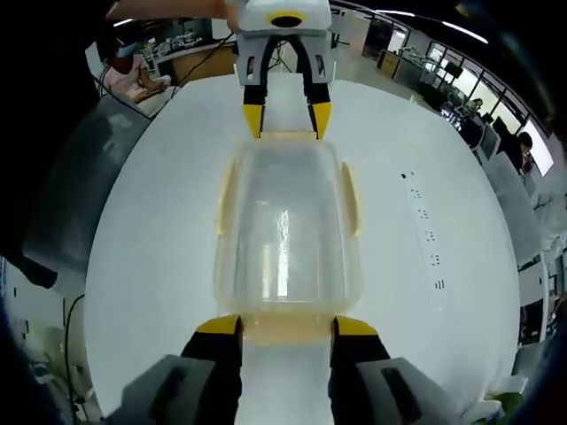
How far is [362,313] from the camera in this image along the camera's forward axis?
196mm

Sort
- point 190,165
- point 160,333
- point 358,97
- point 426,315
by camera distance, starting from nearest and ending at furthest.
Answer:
point 160,333, point 426,315, point 190,165, point 358,97

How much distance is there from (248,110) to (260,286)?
0.186 metres

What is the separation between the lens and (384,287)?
0.211m

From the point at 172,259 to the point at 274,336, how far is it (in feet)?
0.568

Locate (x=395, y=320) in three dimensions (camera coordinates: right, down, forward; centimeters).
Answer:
(14.5, 12.1, 19.2)

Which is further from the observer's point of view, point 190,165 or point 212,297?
point 190,165

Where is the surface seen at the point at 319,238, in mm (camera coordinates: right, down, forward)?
(37, 12, 199)

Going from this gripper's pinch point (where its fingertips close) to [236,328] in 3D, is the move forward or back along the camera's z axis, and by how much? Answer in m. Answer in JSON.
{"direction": "back", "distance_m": 0.038}

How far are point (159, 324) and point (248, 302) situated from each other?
0.427 ft

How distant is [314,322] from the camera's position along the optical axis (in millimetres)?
108

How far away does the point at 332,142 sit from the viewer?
0.318 m

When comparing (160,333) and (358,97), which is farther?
(358,97)

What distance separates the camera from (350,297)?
0.621ft

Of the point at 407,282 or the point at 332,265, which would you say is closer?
the point at 332,265

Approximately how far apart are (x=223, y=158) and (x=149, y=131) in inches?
10.54

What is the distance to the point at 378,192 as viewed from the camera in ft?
0.903

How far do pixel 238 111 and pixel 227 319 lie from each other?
1.359 feet

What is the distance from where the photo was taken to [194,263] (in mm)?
209

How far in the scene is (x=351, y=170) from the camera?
290 mm

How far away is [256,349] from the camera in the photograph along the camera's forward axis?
17.3 centimetres

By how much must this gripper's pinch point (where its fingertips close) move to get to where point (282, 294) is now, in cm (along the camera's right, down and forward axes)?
(-1.4, 0.9, 4.6)

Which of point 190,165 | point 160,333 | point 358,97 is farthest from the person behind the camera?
point 358,97

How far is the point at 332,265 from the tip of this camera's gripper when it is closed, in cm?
7.5

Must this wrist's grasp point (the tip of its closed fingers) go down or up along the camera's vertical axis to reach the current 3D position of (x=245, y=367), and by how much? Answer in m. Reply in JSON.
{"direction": "down", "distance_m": 0.101}

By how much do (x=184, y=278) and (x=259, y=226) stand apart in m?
0.114

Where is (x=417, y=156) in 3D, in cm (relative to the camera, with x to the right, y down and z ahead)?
(31.7, -17.2, 34.0)
